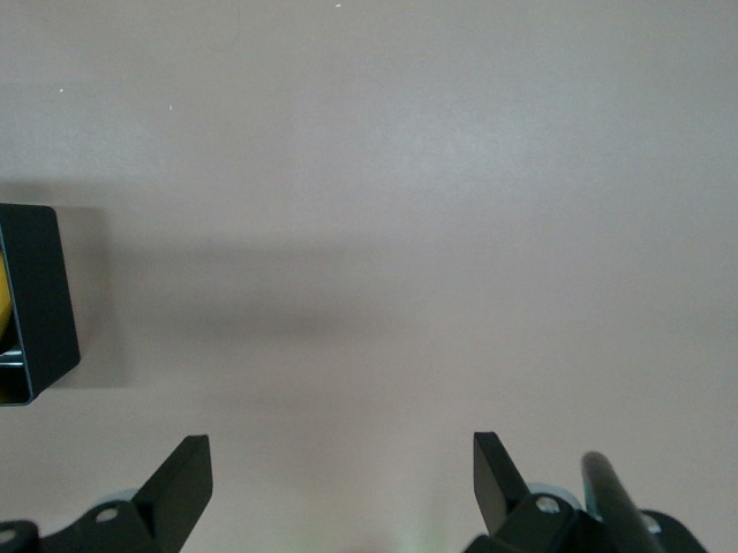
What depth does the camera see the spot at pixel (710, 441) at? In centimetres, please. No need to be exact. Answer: Roughly 63 cm from the viewpoint.
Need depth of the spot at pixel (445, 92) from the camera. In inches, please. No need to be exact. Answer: Depth: 22 in.
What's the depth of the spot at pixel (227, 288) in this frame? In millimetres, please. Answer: I'd estimate 604 mm.
